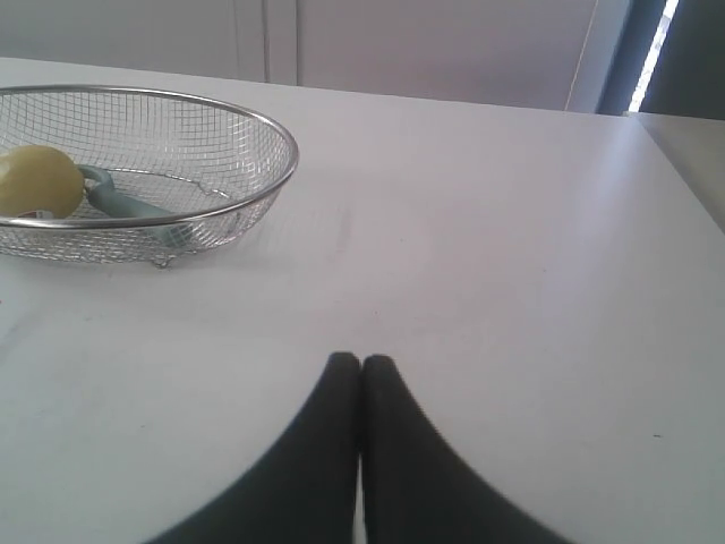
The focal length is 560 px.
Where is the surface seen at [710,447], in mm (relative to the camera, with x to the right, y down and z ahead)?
(184, 105, 296)

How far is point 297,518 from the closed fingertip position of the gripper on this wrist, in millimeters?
59

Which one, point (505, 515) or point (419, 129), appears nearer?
point (505, 515)

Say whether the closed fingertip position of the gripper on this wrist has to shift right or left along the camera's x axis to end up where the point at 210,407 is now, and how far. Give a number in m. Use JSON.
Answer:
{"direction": "left", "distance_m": 0.082}

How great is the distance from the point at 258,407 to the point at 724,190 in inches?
19.14

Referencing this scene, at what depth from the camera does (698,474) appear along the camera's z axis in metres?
0.282

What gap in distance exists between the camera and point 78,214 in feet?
1.450

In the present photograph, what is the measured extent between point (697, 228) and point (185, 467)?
0.437m

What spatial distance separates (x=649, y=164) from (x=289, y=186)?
365 millimetres

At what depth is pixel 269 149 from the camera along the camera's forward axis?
456mm

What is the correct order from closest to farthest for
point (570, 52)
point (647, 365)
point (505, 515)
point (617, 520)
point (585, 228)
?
point (505, 515), point (617, 520), point (647, 365), point (585, 228), point (570, 52)

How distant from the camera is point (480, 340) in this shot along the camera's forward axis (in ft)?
1.163

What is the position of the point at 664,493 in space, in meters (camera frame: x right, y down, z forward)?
(0.147, 0.120, 0.273)

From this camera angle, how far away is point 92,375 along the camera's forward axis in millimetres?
322

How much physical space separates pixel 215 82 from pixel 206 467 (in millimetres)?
571

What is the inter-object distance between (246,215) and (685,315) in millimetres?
307

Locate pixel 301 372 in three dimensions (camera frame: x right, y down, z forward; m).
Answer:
(-0.035, 0.074, 0.328)

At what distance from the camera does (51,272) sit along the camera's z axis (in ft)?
1.299

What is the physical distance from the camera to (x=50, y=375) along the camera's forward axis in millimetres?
321

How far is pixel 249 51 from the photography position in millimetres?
871

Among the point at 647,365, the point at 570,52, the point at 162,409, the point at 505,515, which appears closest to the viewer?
the point at 505,515

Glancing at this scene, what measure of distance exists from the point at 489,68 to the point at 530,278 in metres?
0.517

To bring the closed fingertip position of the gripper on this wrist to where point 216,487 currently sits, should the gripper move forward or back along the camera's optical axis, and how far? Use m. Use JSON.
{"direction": "forward", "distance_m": 0.147}

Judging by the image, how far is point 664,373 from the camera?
0.338 meters

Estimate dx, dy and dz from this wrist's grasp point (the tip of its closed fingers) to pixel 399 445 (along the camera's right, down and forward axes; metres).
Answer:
(0.006, -0.003, -0.039)

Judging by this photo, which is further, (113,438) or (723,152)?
(723,152)

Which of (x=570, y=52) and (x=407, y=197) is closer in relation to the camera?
(x=407, y=197)
